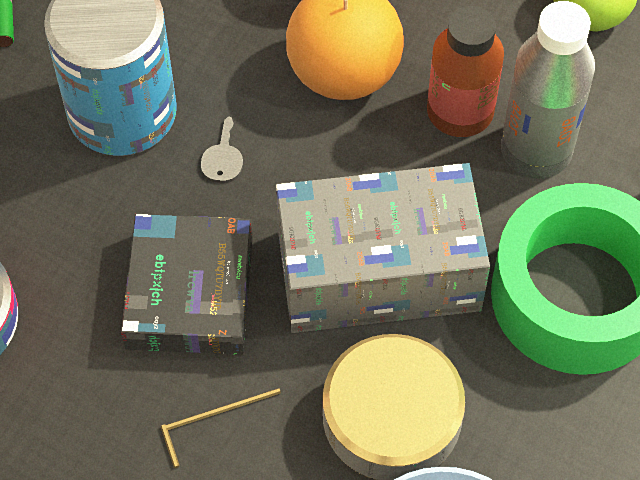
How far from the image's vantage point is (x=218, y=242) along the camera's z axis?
1020 millimetres

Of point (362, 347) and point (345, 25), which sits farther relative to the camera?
point (345, 25)

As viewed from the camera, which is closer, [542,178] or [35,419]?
[35,419]

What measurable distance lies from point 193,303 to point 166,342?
2.9 cm

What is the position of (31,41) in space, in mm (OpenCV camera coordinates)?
(-201, -138, 1126)

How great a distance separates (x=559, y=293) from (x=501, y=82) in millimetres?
164

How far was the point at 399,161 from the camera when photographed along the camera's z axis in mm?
1079

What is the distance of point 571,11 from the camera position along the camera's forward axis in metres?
0.96

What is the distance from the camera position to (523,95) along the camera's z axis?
3.290 feet

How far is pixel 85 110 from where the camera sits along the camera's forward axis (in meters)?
1.03

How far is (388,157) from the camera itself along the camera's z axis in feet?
3.55

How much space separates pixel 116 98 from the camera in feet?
3.34

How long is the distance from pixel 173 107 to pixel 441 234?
0.21 metres

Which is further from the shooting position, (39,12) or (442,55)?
(39,12)

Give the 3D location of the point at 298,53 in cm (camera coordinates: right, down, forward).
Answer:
(-1.4, -12.2, 105.9)

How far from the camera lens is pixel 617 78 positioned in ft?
3.64

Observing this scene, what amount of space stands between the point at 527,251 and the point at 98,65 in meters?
0.29
